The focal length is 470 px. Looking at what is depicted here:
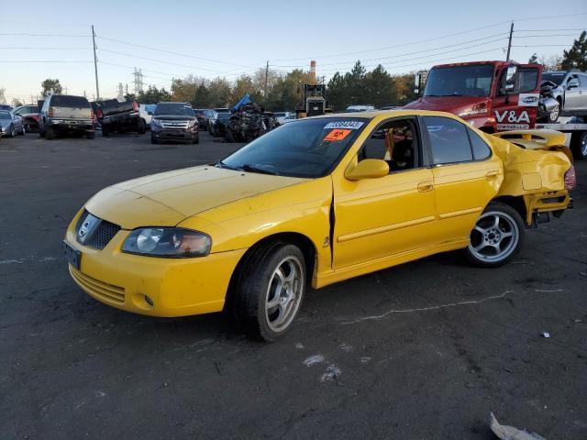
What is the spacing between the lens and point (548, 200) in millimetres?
5012

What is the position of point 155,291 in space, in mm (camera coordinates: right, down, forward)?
(-824, 424, 2793)

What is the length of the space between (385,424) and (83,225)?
7.97 feet

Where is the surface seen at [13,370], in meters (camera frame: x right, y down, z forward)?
(-1.68, 0.90, 2.80)

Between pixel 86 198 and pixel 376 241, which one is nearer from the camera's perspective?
pixel 376 241

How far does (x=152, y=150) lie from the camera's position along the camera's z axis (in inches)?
658

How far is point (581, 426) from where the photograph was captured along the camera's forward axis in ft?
7.84

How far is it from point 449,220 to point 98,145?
17405 mm

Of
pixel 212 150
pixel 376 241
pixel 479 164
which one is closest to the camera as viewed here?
pixel 376 241

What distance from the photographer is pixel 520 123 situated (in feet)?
33.6

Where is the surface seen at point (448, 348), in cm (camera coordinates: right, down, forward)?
(105, 87, 317)

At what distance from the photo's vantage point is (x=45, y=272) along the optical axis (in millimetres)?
4422

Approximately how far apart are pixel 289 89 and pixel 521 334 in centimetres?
6246

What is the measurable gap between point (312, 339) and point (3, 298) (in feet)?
8.40

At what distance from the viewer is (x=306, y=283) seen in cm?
359

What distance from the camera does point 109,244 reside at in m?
3.02

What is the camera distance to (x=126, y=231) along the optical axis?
2.98 metres

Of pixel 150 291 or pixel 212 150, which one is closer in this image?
pixel 150 291

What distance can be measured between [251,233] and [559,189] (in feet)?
12.1

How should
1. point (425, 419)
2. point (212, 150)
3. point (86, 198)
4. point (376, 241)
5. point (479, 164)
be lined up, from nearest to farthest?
point (425, 419)
point (376, 241)
point (479, 164)
point (86, 198)
point (212, 150)

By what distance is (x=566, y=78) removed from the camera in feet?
45.2

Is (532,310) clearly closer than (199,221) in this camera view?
No

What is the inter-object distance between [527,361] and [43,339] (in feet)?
10.5
